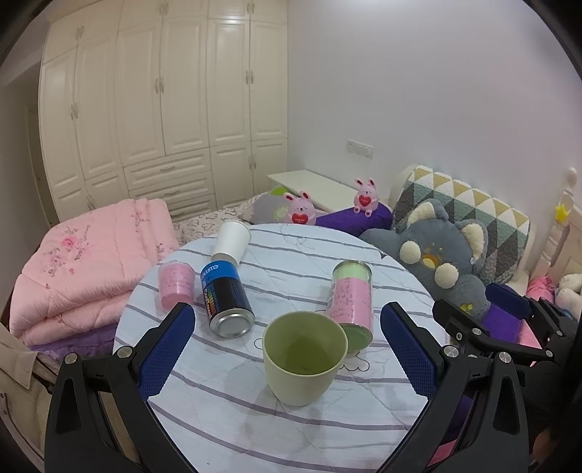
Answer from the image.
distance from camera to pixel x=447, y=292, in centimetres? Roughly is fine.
63 cm.
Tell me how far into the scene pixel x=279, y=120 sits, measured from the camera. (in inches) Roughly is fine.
I'd estimate 77 in.
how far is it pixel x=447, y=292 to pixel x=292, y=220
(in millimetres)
roughly 632 mm
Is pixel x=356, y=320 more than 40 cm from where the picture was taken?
no
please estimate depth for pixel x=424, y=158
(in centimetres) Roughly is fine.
Estimated at 98 cm.
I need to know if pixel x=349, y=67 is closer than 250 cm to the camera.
yes
